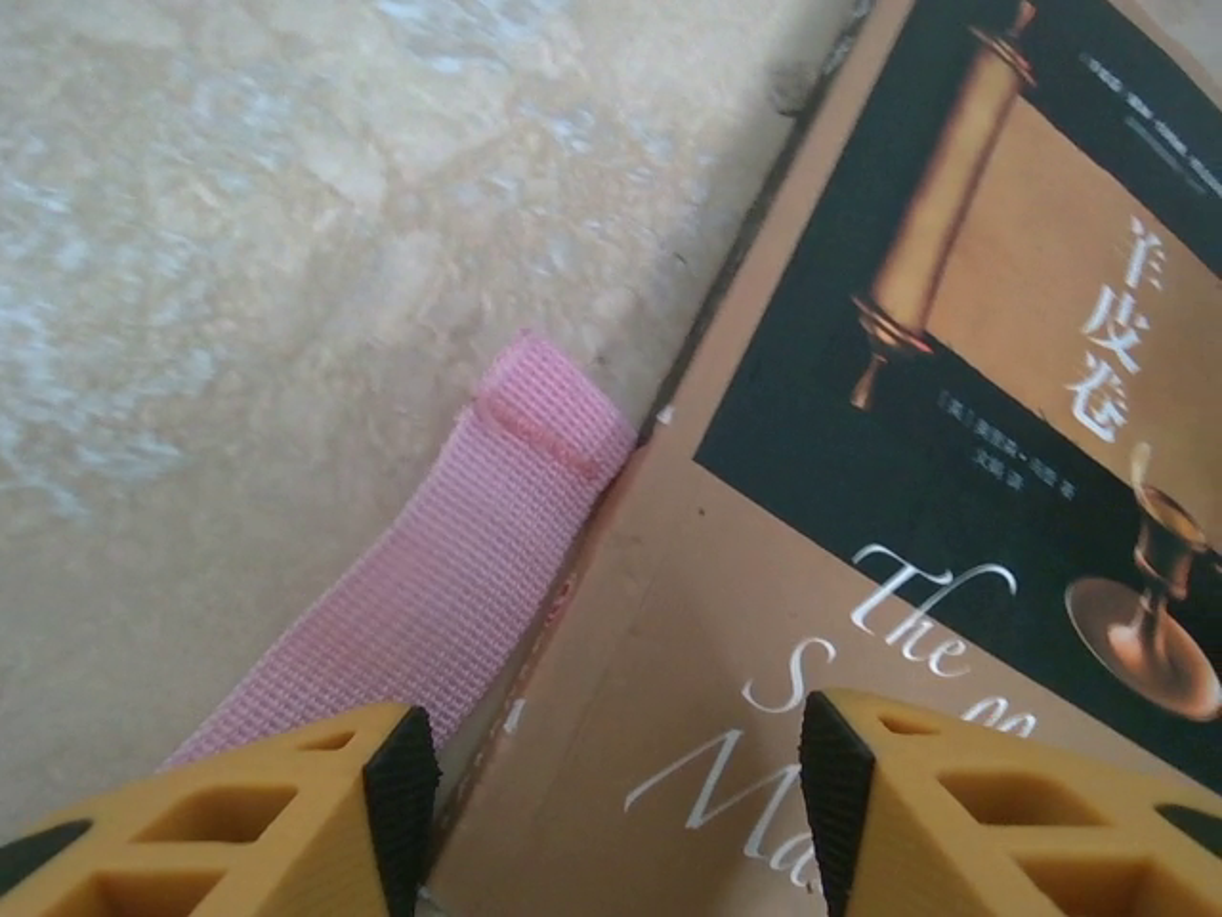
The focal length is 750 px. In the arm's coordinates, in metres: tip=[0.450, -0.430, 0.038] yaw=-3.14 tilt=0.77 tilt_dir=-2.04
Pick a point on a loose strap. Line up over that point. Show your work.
Loose strap: pixel (478, 554)
Spot straight below the gripper: (609, 725)
Error right in the image ≈ -0.015 m
Error up in the image ≈ 0.022 m
Image right, in the arm's axes = (cos(yaw), sin(yaw)) = (cos(-3.14), sin(-3.14)) = (-1.000, -0.002)
Image up, in the arm's axes = (-sin(yaw), cos(yaw)) = (0.002, -1.000)
Move = error right × image right + error up × image up = -0.015 × (-1.000, -0.002) + 0.022 × (0.002, -1.000) = (0.015, -0.022) m
Goal = tip + move = (0.450, -0.430) + (0.015, -0.022) = (0.465, -0.452) m
Length of the move = √(0.015² + (-0.022)²) = 0.027 m
Lined up before the move (within 0.02 m)? 0.027 ≥ 0.02, so no
